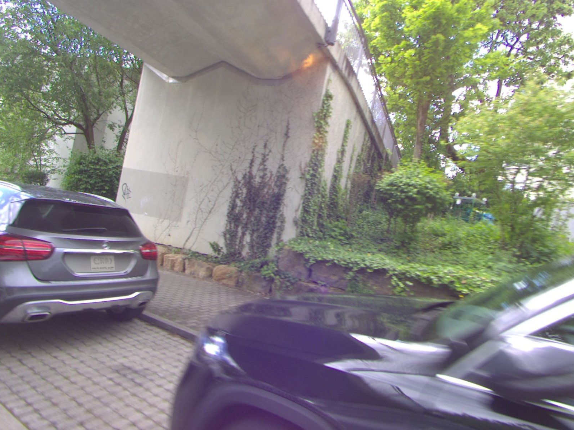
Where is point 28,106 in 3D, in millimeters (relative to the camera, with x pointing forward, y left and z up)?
(13342, 9223, 3734)

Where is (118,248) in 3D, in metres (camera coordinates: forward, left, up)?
(3.81, 1.76, -0.34)

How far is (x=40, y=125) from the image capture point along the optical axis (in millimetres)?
14222

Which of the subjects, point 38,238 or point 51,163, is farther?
point 51,163

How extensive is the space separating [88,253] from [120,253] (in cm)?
29

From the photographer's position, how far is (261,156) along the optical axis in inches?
326

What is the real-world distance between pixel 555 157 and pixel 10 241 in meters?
7.41

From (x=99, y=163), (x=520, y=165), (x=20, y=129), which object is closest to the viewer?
(x=520, y=165)

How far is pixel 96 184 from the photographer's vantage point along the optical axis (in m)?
11.5

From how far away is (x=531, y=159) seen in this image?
6.12 m

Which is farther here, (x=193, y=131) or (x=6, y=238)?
(x=193, y=131)

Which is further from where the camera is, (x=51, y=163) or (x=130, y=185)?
(x=51, y=163)

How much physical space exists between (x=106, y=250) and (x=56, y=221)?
1.81 ft

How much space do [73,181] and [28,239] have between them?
30.4 feet

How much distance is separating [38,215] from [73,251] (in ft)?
1.42

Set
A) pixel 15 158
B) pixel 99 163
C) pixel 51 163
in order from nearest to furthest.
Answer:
pixel 99 163, pixel 15 158, pixel 51 163

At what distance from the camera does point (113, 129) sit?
15243 millimetres

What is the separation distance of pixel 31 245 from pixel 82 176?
9.19 m

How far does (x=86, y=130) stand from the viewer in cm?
1534

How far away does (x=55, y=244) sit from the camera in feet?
11.1

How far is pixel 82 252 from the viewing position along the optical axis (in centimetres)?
353

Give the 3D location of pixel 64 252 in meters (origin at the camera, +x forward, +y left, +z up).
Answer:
(3.38, 2.05, -0.33)

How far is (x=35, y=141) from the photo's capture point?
15.0 metres
